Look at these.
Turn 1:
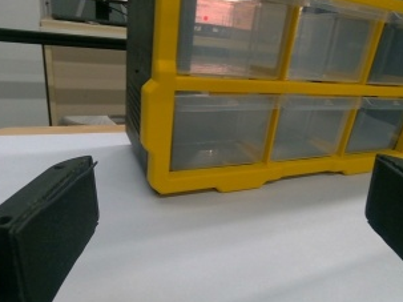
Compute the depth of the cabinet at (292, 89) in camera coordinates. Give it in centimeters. Somewhere near 30.2 cm.
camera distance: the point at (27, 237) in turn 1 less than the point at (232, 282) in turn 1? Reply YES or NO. YES
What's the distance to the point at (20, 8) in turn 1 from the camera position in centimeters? Its depth is about 108.7 cm.
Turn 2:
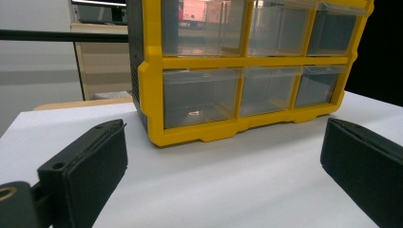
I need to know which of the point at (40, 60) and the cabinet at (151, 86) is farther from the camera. The point at (40, 60) is the more distant one.
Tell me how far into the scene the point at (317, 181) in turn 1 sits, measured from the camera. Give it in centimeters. It's 36.2 cm away.
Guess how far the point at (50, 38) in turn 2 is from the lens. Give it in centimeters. I'd estimate 87.2 cm.
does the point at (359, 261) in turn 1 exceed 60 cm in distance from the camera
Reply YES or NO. NO
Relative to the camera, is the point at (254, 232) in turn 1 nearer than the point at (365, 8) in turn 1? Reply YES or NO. YES
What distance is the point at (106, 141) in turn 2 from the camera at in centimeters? 7.6 cm.
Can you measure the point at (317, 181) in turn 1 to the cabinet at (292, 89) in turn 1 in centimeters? 12.9 cm
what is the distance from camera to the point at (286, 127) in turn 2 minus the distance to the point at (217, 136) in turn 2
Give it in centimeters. It's 6.0 cm deeper.
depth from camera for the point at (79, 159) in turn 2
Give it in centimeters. That's 6.2 cm.
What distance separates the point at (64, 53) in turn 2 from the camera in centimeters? About 116.0 cm from the camera.
